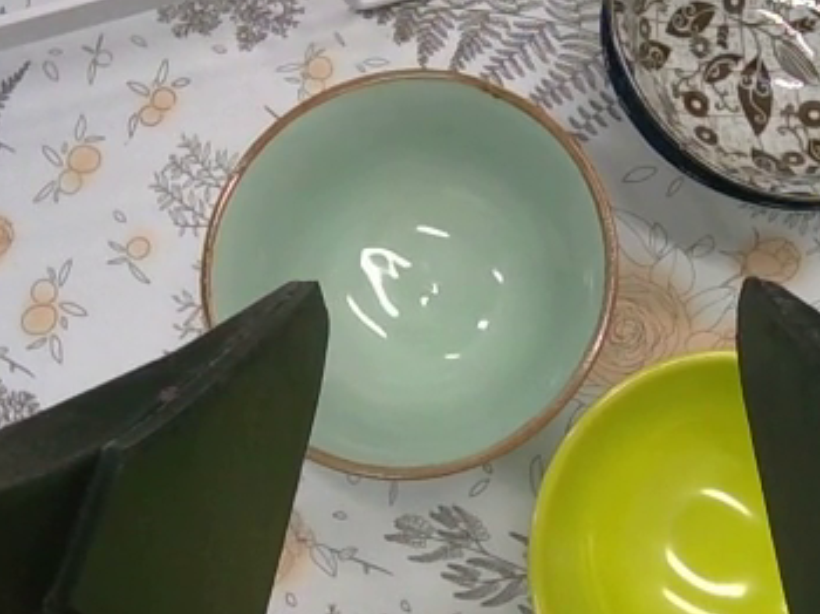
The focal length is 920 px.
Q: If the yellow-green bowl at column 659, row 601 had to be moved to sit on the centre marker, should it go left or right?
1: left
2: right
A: 1
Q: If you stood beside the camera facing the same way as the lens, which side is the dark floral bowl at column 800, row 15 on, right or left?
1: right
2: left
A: 1
